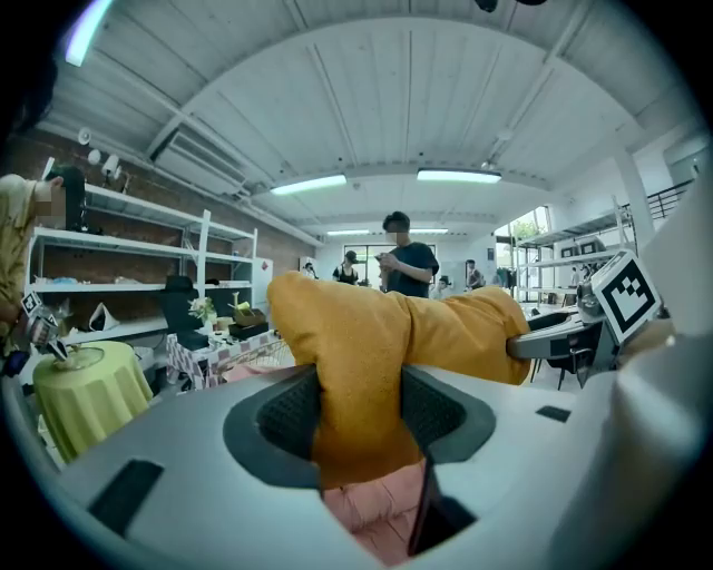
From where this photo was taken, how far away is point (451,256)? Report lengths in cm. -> Maybe 471.1 cm.
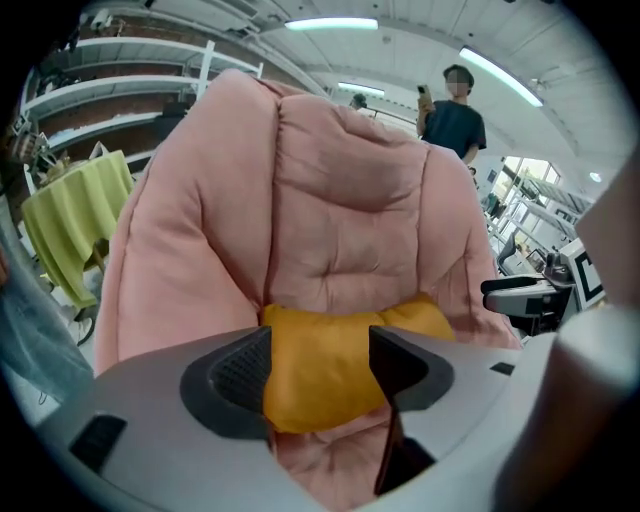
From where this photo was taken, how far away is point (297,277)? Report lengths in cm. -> Maybe 26.3 cm.
